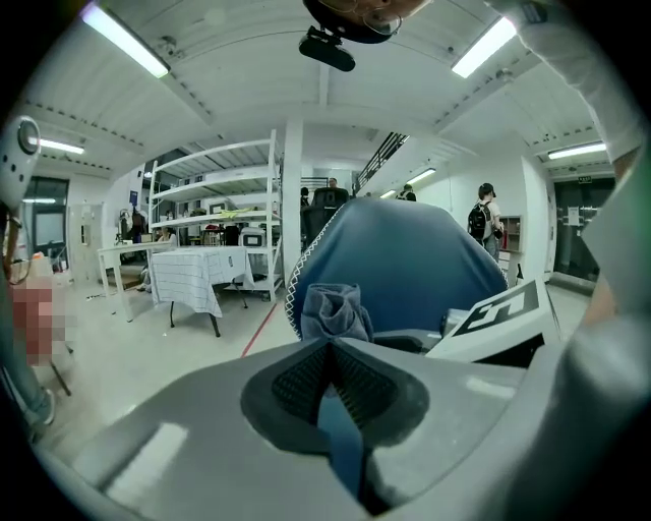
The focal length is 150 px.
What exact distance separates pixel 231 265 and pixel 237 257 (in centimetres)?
12.1

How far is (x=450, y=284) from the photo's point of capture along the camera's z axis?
244mm

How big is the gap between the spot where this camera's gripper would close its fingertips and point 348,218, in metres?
0.200

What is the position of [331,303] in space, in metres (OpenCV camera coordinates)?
(0.003, 0.037, 0.133)

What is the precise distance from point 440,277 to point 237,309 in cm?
165.2

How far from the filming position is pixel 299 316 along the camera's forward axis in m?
0.188

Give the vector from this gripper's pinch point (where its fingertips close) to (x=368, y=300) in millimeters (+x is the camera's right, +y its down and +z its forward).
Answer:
(53, 3, 110)

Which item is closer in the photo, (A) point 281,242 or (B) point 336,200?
(B) point 336,200

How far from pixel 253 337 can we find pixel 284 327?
25.8 cm

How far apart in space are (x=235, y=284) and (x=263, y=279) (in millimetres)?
470

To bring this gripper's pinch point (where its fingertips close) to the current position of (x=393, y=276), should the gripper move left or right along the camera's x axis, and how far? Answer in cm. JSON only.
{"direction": "right", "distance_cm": 9.7}

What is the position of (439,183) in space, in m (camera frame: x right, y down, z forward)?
(2.934, -2.058, 3.222)

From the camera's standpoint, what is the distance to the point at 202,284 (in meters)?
0.821

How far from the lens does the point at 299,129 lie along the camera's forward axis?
71.24 inches

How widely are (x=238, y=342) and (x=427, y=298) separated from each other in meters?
1.173

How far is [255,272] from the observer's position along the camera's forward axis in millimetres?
1986

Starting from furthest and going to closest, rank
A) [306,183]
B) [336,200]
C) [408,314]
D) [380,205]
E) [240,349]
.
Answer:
[306,183]
[336,200]
[240,349]
[380,205]
[408,314]

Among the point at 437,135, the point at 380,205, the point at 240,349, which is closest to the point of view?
the point at 380,205

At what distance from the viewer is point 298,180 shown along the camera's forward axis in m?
1.932

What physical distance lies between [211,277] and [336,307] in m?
1.085

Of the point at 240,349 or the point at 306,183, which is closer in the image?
the point at 240,349

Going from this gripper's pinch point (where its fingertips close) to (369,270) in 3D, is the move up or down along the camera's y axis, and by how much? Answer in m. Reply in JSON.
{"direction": "up", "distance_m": 0.041}

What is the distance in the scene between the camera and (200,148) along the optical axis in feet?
14.047

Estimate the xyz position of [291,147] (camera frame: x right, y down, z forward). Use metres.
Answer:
(-0.502, -1.622, 1.832)

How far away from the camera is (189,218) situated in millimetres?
1434

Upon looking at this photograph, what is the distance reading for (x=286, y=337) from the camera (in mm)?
1053

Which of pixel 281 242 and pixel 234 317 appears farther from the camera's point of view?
pixel 281 242
